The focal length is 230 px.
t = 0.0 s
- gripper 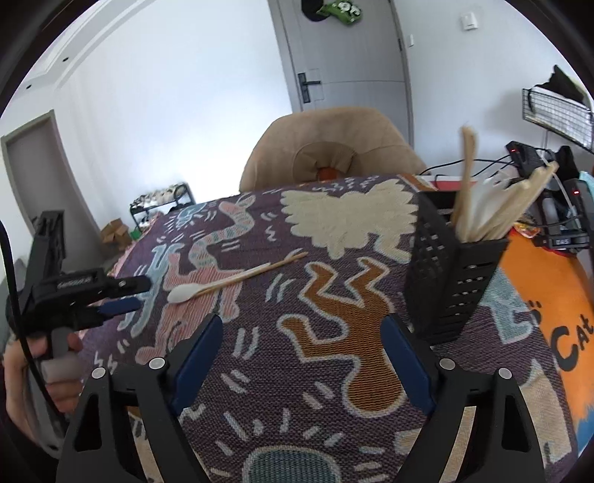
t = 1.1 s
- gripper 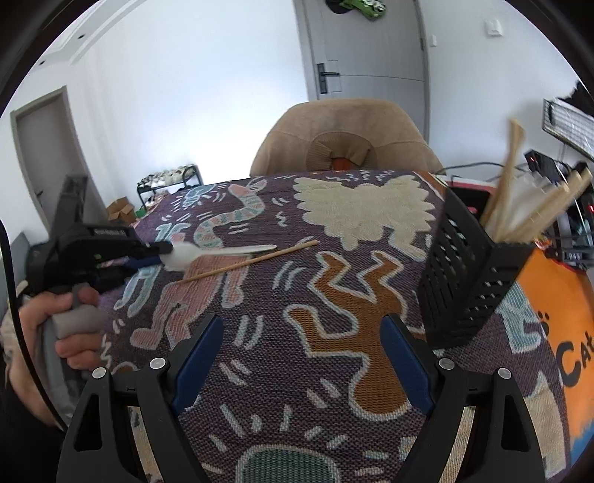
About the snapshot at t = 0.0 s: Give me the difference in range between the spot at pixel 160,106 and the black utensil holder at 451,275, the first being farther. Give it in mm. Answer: It's 1179 millimeters deeper.
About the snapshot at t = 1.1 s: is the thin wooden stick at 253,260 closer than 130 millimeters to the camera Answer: Nope.
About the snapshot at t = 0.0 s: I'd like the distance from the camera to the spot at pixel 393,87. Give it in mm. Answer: 1209 millimeters.
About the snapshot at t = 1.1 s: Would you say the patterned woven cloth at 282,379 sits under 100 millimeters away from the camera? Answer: Nope.
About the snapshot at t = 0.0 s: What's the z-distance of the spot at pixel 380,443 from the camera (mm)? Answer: The camera is 125 millimeters from the spot at pixel 380,443.
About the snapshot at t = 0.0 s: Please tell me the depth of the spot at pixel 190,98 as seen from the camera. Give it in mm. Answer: Approximately 1297 millimeters.
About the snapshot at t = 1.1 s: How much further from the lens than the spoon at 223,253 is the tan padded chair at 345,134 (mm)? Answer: Looks like 281 millimeters.
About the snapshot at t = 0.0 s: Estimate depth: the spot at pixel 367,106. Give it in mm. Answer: That's 1329 millimeters.
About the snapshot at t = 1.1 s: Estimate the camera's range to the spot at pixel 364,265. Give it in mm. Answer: Maybe 263 millimeters.
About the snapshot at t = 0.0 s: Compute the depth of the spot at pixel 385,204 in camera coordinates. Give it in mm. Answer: Depth: 386 millimeters.
